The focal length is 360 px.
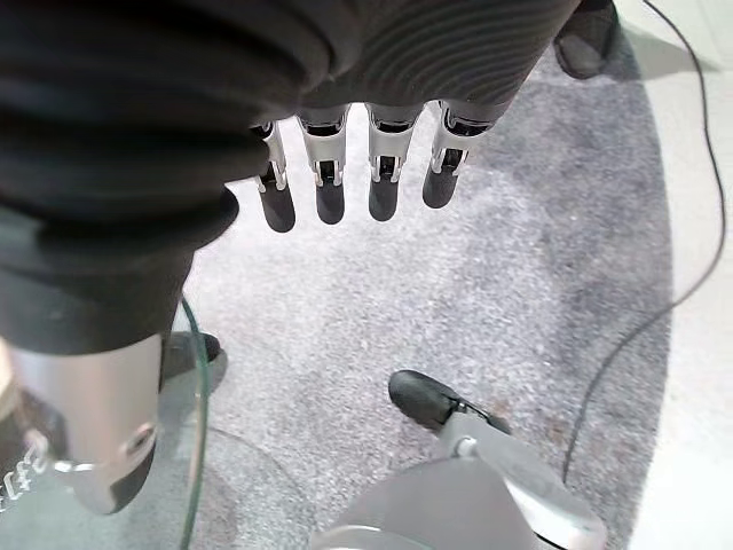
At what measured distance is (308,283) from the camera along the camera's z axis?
70.5 cm

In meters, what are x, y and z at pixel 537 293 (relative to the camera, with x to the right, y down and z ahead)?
(0.321, -0.002, 0.623)

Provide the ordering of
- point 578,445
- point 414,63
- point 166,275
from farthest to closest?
point 578,445, point 414,63, point 166,275

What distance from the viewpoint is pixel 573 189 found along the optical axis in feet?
2.217

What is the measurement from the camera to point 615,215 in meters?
0.645

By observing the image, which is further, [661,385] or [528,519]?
[661,385]

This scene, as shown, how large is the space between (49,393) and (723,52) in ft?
3.886

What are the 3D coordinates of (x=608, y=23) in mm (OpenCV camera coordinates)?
(529, -558, 735)

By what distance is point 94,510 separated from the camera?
0.067 meters

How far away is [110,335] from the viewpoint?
53mm

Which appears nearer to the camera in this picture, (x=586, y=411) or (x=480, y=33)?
(x=480, y=33)

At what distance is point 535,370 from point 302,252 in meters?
0.468

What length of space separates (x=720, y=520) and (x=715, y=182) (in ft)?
1.805

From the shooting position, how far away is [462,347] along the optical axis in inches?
24.25

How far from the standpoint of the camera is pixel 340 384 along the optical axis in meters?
0.632

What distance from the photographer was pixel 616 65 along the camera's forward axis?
0.757 meters

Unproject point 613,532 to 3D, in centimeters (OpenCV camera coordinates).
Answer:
(36.6, 33.0, 50.4)

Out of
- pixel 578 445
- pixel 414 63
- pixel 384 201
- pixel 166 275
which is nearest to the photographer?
pixel 166 275

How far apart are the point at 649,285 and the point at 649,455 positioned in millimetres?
265

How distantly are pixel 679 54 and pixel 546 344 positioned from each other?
70.7cm

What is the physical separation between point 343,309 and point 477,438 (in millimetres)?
399

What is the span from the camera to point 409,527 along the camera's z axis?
13.0 centimetres

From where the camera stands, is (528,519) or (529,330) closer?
(528,519)
